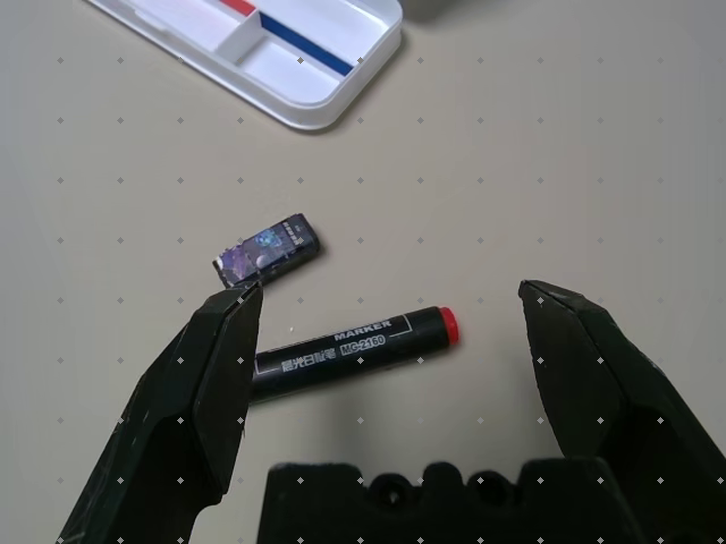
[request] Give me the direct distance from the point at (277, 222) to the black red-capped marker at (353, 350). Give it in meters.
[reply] about 0.063 m
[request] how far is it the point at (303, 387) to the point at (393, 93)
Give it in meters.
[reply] about 0.141 m
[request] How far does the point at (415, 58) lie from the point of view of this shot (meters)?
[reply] about 0.220 m
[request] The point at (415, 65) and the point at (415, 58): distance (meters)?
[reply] about 0.004 m
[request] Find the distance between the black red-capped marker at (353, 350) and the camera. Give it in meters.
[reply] about 0.168 m
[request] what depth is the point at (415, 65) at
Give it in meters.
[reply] about 0.219 m
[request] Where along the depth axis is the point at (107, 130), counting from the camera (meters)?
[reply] about 0.200 m
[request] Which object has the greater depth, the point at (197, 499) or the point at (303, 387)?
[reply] the point at (303, 387)
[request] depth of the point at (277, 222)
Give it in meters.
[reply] about 0.189 m
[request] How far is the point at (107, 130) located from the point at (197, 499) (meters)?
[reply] about 0.177 m
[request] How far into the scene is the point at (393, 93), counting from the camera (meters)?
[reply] about 0.214 m
